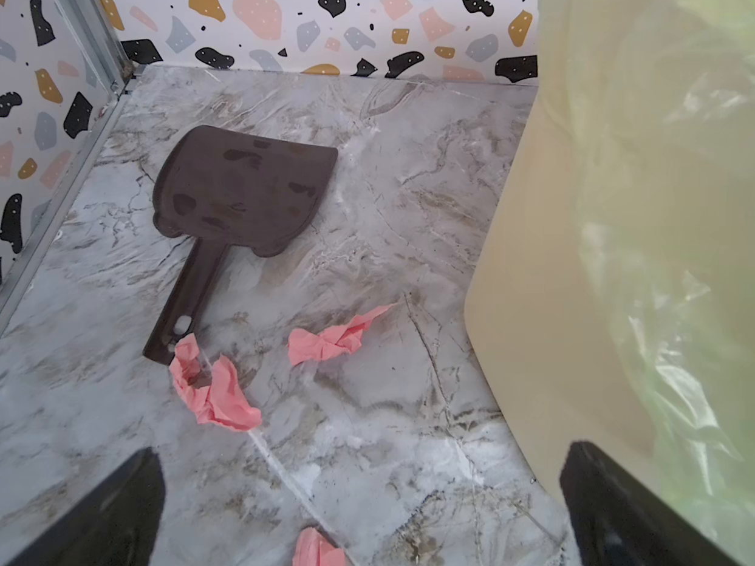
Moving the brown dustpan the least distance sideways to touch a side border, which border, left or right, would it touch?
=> left
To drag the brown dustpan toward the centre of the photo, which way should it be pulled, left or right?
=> right
